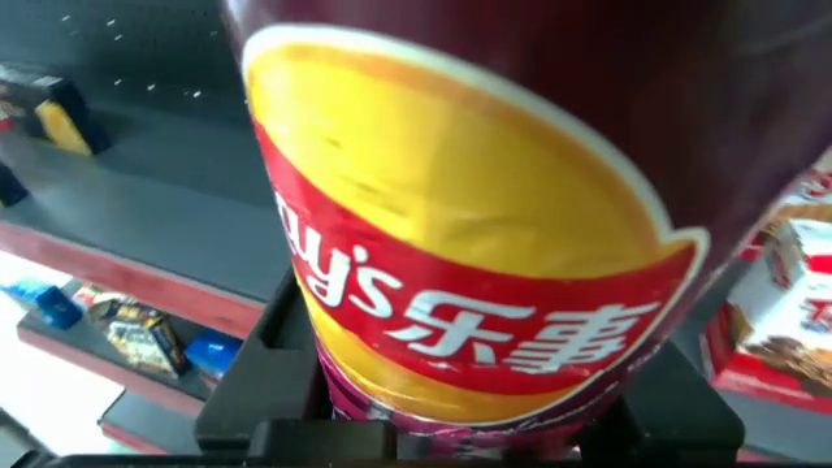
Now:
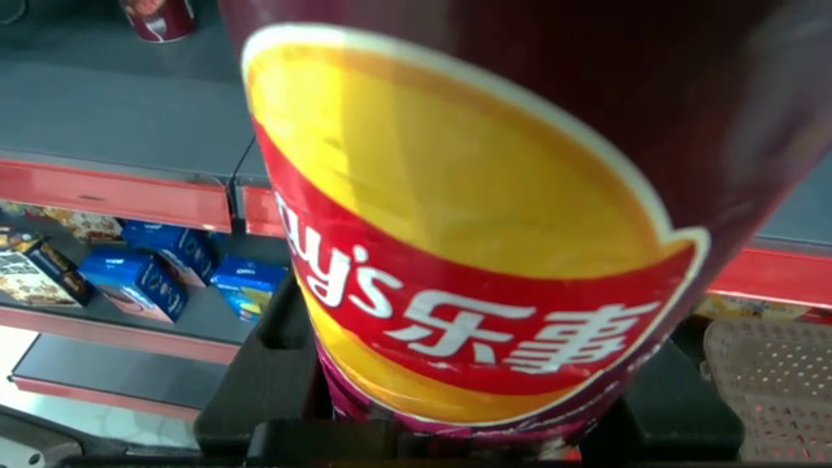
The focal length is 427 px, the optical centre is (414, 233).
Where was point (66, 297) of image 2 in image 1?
[168, 367]
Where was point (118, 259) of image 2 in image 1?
[219, 345]
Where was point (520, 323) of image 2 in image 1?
on the gripper
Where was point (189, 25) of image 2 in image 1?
hidden
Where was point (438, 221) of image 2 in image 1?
moved
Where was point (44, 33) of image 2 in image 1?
[212, 163]
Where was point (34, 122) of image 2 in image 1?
[193, 244]
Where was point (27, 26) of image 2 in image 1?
[201, 156]
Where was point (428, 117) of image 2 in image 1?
moved
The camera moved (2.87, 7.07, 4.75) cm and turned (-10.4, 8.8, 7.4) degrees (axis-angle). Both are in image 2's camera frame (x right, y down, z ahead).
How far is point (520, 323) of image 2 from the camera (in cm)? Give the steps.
Match in image 1: it moves with the camera, so can't triangulate
Depth by eye ≈ 5.3 cm
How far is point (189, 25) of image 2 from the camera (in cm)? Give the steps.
Match in image 1: hidden, so can't triangulate
Depth by eye ≈ 48.2 cm
